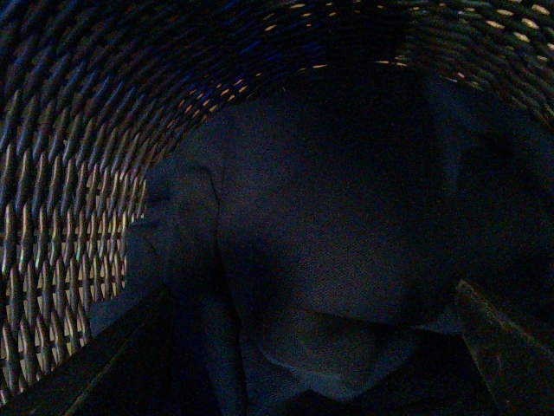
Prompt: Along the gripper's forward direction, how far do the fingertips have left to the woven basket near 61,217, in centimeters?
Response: about 9.6 centimeters

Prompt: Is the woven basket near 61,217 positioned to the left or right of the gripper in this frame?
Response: left

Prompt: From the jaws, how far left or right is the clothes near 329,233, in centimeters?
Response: 1.1 centimeters to the right

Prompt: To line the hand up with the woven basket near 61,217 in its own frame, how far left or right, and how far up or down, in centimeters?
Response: 13.5 centimeters to the left, 3.3 centimeters down

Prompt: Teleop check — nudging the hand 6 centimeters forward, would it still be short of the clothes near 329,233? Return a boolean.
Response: false

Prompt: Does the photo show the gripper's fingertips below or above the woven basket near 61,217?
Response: below

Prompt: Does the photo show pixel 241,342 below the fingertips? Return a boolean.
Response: true

